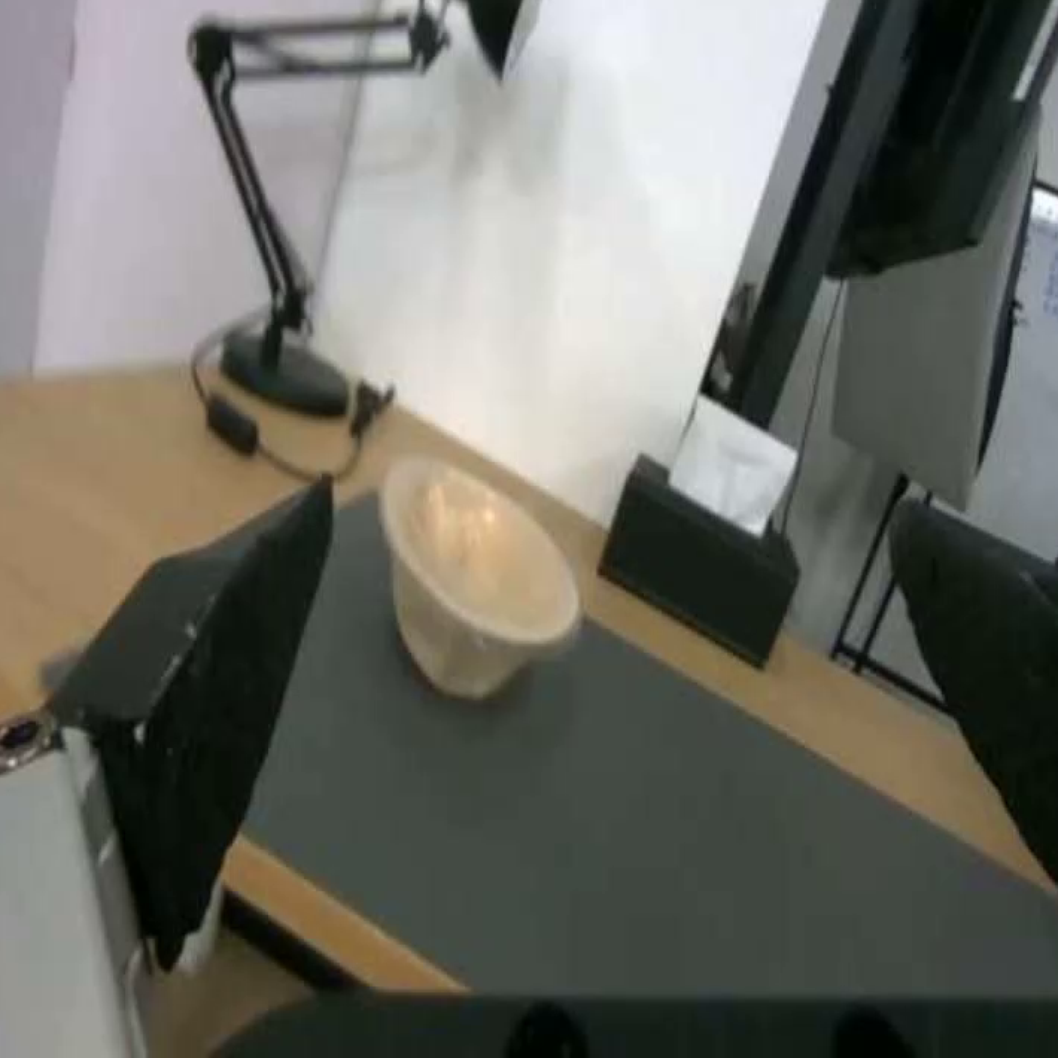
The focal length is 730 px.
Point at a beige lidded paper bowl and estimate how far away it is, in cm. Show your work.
Pixel: (479, 574)
Edge pixels: (396, 461), (527, 667)
Apparent span = √((527 - 396)² + (667 - 461)²) = 244 px
Physical span ≈ 17.3 cm
Distance from the camera = focal length × physical span / apparent span = 730 × 17.3 / 244 = 51.8 cm
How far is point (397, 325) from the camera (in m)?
0.965
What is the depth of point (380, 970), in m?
0.331
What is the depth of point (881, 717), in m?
0.797
